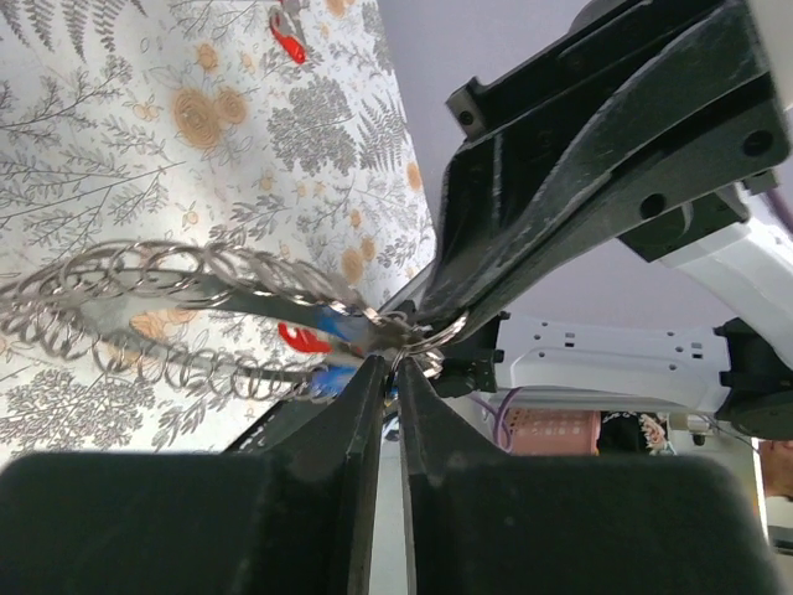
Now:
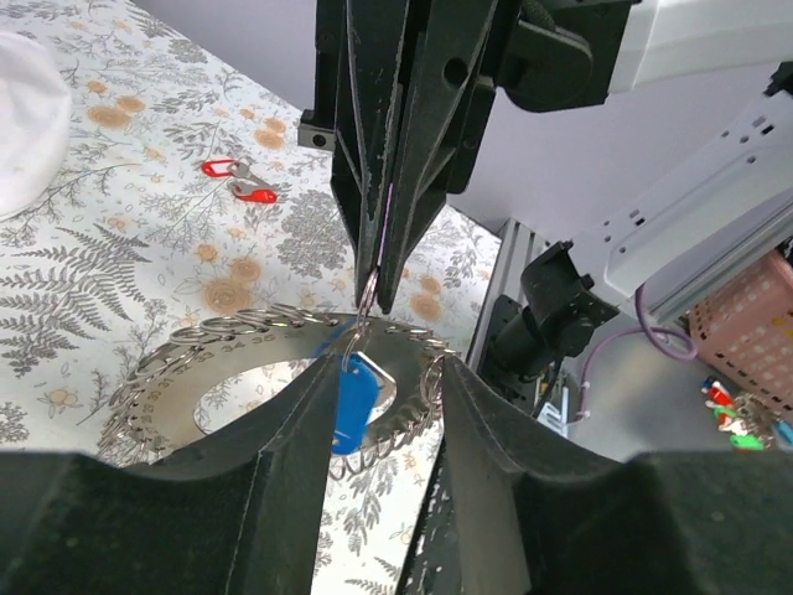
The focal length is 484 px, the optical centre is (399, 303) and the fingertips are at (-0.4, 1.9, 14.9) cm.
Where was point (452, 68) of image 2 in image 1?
[652, 202]
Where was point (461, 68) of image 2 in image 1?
[658, 207]
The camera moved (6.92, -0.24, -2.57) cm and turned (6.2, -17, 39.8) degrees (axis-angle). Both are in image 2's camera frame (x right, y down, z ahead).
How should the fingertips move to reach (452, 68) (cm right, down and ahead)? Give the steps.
Same point in image 1: (652, 202)
Lens distortion: small
Corrected for the turn = (652, 202) rotated by (-6.2, 17, -39.8) degrees = (708, 27)
Parallax in x = 708 − 452 = 256 px
Pixels from centre = 708 − 399 = 309 px
Depth = (focal length × move right − pixels from centre × move ahead) / parallax = (484 × 6.92 − 309 × (-2.57)) / 256 = (3349.28 − (-794.13)) / 256 = 4143.41 / 256 = 16.2 cm
Right of the camera = (x − centre x) × depth / focal length = (452 − 399) × 16.2 / 484 = 1.8 cm
Down from the camera = (y − centre y) × depth / focal length = (68 − 303) × 16.2 / 484 = -7.9 cm
From the fingertips = (right, down, depth) − fingertips = (1.8, -7.9, 16.2) − (-0.4, 1.9, 14.9) = (2.2, -9.8, 1.3) cm
Between the fingers? no
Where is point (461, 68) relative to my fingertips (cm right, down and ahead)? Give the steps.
Same point in image 1: (658, 207)
Lens distortion: small
Corrected for the turn = (658, 207) rotated by (-6.2, 17, -39.8) degrees = (719, 26)
Parallax in x = 719 − 461 = 258 px
Pixels from centre = 719 − 399 = 320 px
Depth = (focal length × move right − pixels from centre × move ahead) / parallax = (484 × 6.92 − 320 × (-2.57)) / 258 = (3349.28 − (-822.4)) / 258 = 4171.68 / 258 = 16.2 cm
Right of the camera = (x − centre x) × depth / focal length = (461 − 399) × 16.2 / 484 = 2.1 cm
Down from the camera = (y − centre y) × depth / focal length = (68 − 303) × 16.2 / 484 = -7.9 cm
From the fingertips = (right, down, depth) − fingertips = (2.1, -7.9, 16.2) − (-0.4, 1.9, 14.9) = (2.5, -9.8, 1.3) cm
Between the fingers? no
